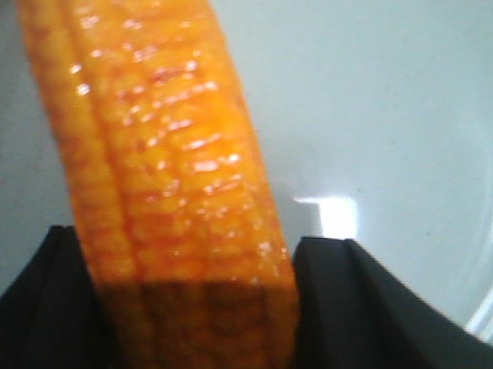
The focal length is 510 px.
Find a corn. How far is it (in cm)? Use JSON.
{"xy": [179, 232], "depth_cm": 8.3}
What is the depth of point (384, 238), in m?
0.14
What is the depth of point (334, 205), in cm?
13.5
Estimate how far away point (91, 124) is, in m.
0.08
